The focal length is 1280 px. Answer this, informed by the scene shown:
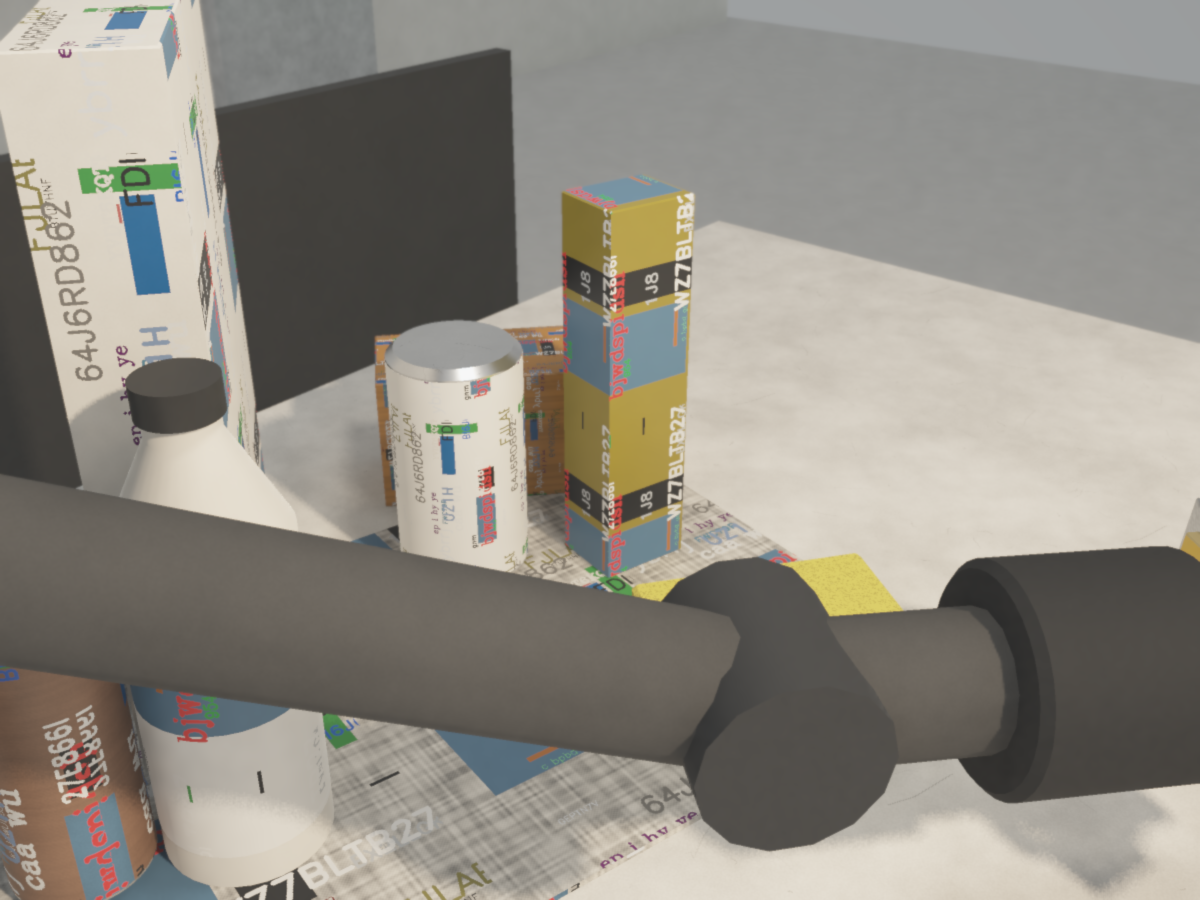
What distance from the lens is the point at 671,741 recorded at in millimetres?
350

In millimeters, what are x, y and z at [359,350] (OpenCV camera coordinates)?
(-234, -97, 1243)

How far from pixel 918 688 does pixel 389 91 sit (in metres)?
0.943

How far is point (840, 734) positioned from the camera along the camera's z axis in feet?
1.141

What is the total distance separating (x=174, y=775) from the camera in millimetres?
453

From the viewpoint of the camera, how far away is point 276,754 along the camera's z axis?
0.456 metres

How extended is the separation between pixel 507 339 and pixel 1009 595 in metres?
0.311

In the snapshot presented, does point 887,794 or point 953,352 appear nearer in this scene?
point 887,794

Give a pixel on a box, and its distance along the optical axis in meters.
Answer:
(625, 368), 0.604 meters

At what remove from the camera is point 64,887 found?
0.455 m

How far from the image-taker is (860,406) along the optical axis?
2.742ft

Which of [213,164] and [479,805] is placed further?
[213,164]

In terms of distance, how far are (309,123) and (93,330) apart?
724mm

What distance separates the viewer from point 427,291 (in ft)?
4.230

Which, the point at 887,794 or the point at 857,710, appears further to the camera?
the point at 887,794

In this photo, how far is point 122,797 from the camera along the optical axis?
1.497 ft

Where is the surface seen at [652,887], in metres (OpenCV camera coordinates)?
(0.020, 0.164, 0.480)

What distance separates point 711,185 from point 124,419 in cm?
301.6
